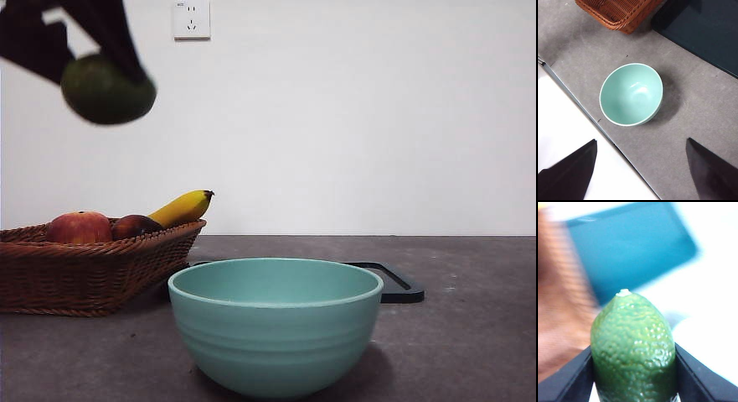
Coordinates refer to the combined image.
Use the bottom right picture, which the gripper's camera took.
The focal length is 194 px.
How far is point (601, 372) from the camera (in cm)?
9.5
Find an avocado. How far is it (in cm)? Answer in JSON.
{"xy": [634, 348], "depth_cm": 8.9}
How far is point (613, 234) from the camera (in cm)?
35.5
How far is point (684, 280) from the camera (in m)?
0.376
